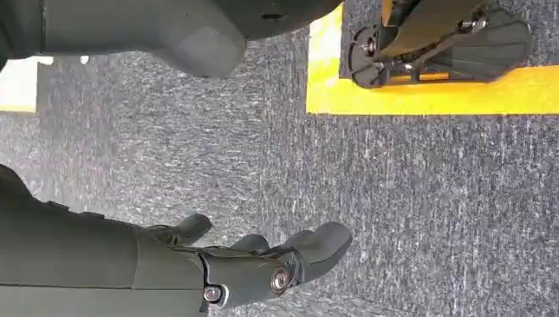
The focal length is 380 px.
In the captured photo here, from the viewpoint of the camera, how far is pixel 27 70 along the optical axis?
4.067 ft

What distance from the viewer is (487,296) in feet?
1.70

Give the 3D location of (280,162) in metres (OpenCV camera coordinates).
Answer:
(0.000, 0.008, 0.696)

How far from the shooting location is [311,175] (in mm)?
660

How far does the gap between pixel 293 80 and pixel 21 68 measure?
110.9cm

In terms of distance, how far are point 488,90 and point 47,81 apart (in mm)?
1250

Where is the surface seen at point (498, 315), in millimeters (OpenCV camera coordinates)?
(289, 209, 513)

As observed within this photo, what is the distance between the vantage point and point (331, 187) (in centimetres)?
64.0

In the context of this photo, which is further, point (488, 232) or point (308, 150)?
point (308, 150)

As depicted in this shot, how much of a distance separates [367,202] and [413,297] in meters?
0.15

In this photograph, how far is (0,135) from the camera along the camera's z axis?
1.42 m

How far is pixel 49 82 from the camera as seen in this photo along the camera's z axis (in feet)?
3.85

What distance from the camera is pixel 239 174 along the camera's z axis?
2.452 ft

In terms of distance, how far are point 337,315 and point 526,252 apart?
0.29 metres

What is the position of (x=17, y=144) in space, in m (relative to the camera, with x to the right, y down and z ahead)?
(-0.987, -0.053, 1.329)

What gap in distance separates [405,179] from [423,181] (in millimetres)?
26

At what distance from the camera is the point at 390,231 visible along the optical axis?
1.926 ft

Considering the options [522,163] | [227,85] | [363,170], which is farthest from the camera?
[227,85]

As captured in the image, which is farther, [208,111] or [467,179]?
[208,111]

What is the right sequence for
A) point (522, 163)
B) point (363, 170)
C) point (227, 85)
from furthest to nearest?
1. point (227, 85)
2. point (363, 170)
3. point (522, 163)

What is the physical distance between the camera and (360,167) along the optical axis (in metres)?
0.61

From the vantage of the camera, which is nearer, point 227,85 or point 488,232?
point 488,232

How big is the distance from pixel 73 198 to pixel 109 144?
10.39 inches
